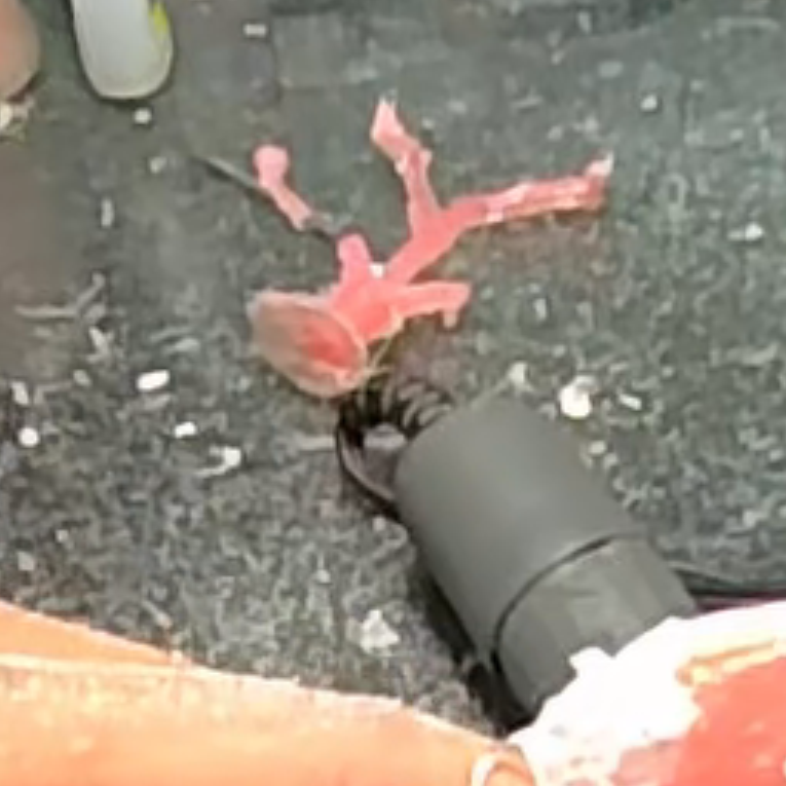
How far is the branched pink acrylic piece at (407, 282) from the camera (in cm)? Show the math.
Edges: (281, 376), (607, 161)
Actual size ≈ 6.8 cm
Apparent size = √((607 − 281)² + (376 − 161)²) = 391 px
Focal length ≈ 1920 px
Depth = focal length × actual size / apparent size = 1920 × 6.8 / 391 = 33.4 cm
